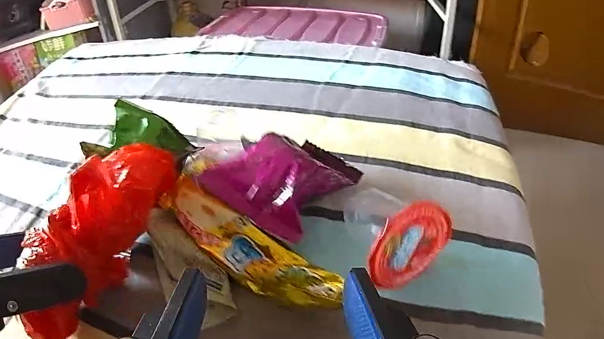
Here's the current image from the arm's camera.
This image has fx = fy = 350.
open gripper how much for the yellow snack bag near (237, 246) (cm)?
It's about 2.6 centimeters across.
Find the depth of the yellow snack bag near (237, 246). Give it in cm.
16.1 centimeters, roughly.
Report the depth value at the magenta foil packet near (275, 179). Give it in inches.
I'd estimate 6.8 inches.
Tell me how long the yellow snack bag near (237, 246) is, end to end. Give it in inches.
3.7 inches or so.
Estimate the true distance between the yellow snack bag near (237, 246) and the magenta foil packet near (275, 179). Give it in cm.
approx 3.8 centimeters
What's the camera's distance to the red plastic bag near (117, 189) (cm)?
Somewhere near 14.4 centimeters.
